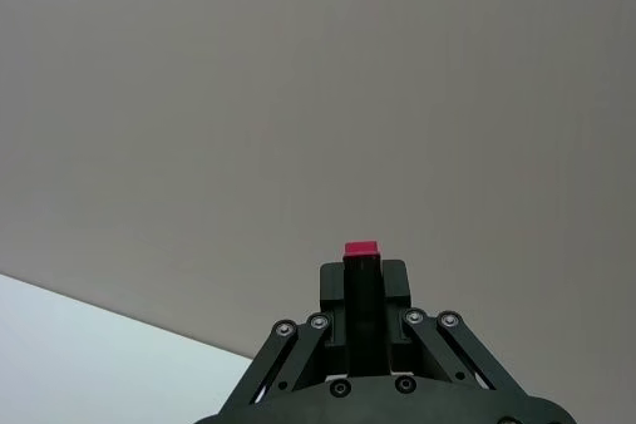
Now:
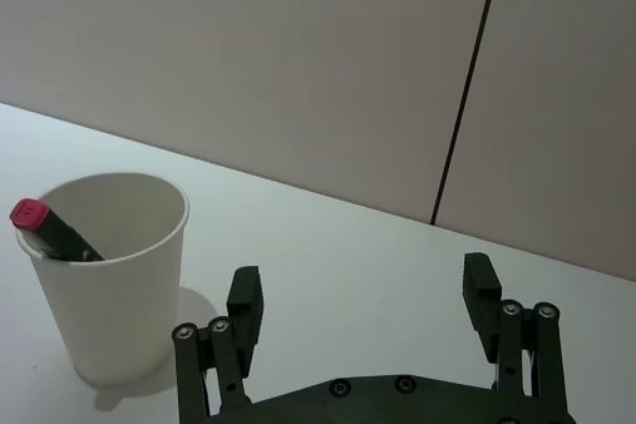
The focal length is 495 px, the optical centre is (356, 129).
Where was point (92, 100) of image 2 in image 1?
[217, 308]
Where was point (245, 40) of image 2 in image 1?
[414, 247]
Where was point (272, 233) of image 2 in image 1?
out of view
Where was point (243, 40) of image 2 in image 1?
[413, 247]
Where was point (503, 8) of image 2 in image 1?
out of view
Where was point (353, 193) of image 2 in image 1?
out of view
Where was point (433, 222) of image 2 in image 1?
out of view
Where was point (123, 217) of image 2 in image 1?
out of view
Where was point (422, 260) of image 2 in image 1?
out of view
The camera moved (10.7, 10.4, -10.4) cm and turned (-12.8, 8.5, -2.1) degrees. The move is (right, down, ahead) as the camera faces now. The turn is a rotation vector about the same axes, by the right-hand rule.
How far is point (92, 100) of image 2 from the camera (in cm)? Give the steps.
Match in image 1: (217, 308)
Lens distortion: small
Without the rotation = (217, 308) rotated by (12.8, -8.5, 2.1) degrees = (139, 190)
Disparity in y = 190 - 100 = 90 px
Pixels from centre = 190 - 129 = 61 px
Depth = (focal length · move down - pixels from centre · move ahead) / disparity = (495 · 10.4 - 61 · (-10.4)) / 90 = (5148 - (-634.4)) / 90 = 5782.4 / 90 = 64.2 cm
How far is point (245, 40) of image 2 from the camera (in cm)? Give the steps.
Match in image 1: (414, 247)
Lens distortion: small
Without the rotation = (414, 247) rotated by (12.8, -8.5, 2.1) degrees = (337, 134)
Disparity in y = 134 - 40 = 94 px
Pixels from centre = 134 - 129 = 5 px
Depth = (focal length · move down - pixels from centre · move ahead) / disparity = (495 · 10.4 - 5 · (-10.4)) / 94 = (5148 - (-52)) / 94 = 5200 / 94 = 55.3 cm
